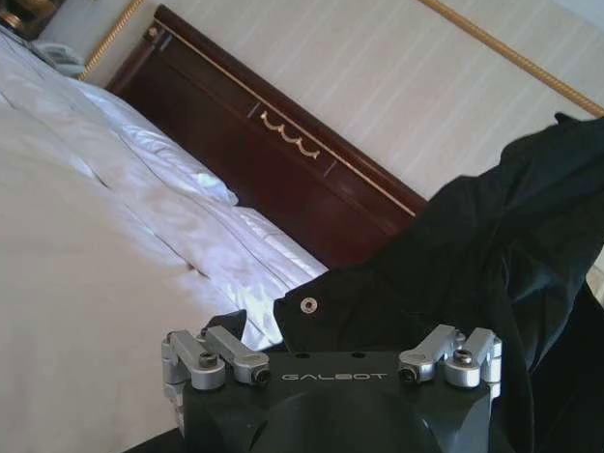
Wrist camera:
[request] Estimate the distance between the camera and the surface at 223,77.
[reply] Somewhere near 1.92m.
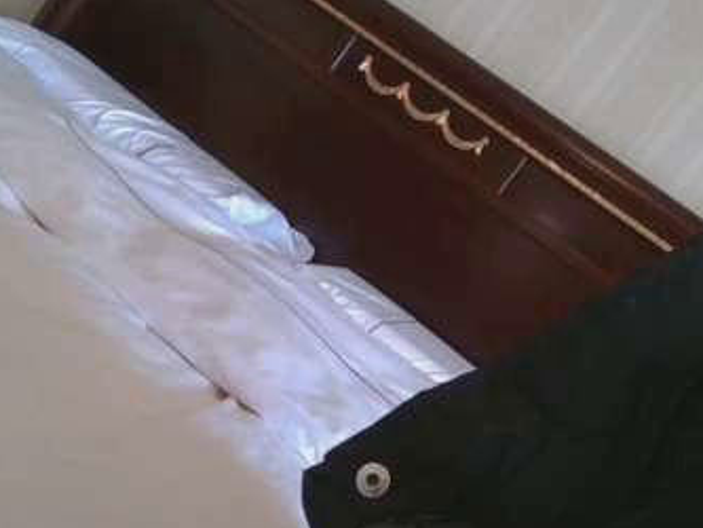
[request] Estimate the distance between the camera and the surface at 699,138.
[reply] Somewhere near 1.76m.
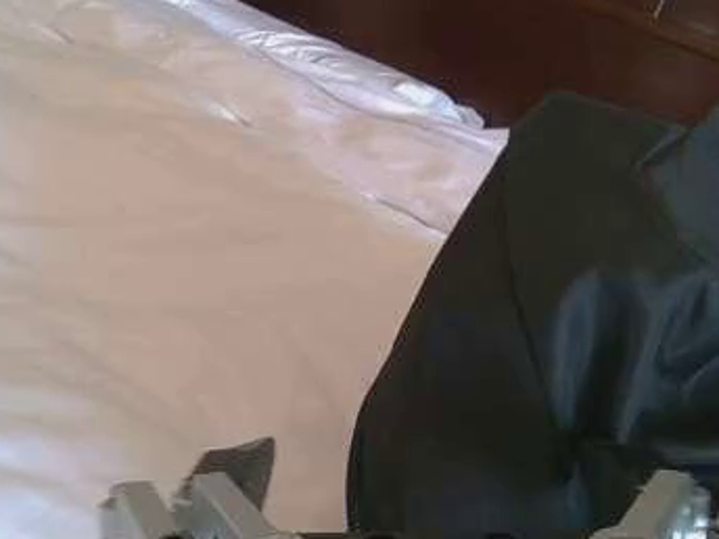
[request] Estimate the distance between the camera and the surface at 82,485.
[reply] Somewhere near 0.27m.
